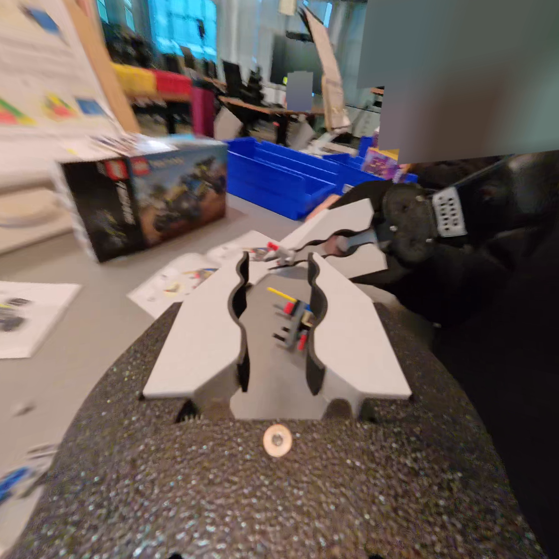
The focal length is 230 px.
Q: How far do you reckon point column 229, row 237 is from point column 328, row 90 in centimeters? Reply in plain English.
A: 95.9 centimetres or so.
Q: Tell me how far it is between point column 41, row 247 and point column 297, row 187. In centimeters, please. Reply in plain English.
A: Close to 44.5 centimetres.
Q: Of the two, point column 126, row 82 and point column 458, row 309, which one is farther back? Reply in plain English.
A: point column 126, row 82
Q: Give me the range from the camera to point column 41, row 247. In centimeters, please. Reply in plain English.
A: Depth: 34.4 centimetres.
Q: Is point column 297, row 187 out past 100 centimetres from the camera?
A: no
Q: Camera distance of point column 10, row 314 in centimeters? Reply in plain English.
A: I'd estimate 25.4 centimetres.
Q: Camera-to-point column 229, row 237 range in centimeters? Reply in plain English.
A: Somewhere near 45.1 centimetres.
